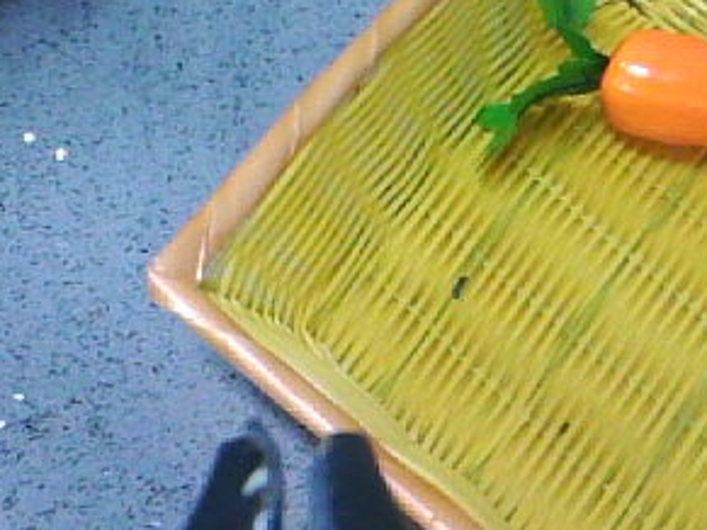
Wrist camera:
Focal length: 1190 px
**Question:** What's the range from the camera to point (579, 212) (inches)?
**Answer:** approximately 17.7 in

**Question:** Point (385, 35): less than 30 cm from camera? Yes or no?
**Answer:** no

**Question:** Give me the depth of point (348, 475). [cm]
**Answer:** approximately 10.3 cm

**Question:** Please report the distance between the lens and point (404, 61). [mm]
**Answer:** approximately 417 mm

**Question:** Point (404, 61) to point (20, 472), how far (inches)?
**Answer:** approximately 7.5 in

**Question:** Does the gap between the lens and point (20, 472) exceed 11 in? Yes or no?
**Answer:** yes

